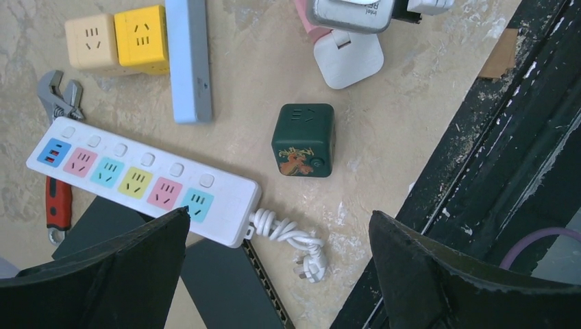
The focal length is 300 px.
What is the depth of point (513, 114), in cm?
30.2
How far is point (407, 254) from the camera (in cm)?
9.9
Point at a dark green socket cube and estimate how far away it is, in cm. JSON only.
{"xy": [303, 137], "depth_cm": 27.6}
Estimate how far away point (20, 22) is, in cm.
42.6
